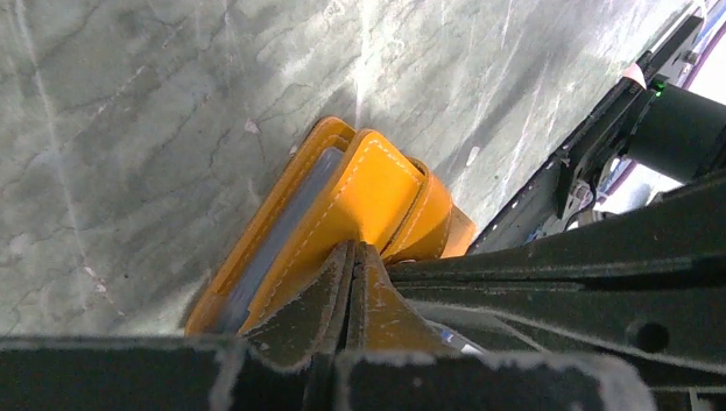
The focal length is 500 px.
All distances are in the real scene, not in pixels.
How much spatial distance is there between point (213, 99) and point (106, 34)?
0.03 meters

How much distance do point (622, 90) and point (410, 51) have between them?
0.26 meters

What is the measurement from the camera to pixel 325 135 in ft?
0.46

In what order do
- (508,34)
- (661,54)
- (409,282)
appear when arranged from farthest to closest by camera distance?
(661,54)
(508,34)
(409,282)

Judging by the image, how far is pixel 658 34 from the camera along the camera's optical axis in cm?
35.0

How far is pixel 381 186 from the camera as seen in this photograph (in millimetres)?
147

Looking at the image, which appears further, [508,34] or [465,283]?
[508,34]

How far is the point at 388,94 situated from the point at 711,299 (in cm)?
10.2

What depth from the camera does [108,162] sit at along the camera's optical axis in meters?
0.10

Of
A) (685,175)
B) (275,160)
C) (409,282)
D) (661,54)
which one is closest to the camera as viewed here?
(275,160)

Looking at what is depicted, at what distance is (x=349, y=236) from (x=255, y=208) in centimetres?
2.8

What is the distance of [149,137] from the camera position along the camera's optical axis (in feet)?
0.34

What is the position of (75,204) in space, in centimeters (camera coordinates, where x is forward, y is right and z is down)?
(9.9, -5.6, 0.0)

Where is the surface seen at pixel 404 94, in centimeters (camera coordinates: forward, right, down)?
(16.1, 1.4, -3.6)

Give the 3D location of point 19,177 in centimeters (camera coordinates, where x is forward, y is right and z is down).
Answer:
(8.9, -6.0, -0.5)

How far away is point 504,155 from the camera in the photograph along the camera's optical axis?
24.9 centimetres

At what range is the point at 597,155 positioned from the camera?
0.35 metres

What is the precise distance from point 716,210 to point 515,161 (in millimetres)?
145

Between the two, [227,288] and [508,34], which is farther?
[508,34]

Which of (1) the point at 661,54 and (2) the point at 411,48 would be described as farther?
(1) the point at 661,54

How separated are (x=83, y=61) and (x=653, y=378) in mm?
155

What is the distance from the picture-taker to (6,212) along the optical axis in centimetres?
9.1

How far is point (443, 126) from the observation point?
0.19 m
